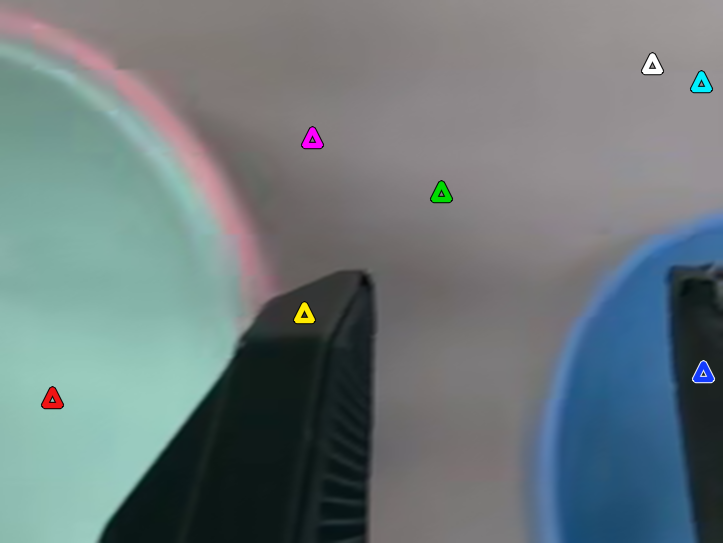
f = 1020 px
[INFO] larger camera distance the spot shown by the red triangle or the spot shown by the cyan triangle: spot shown by the cyan triangle
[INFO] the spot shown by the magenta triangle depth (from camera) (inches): 10.2
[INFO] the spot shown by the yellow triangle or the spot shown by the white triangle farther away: spot shown by the white triangle
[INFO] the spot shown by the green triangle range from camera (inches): 10.4
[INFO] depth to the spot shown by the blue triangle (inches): 3.5
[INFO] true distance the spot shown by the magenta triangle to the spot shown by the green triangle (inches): 1.4
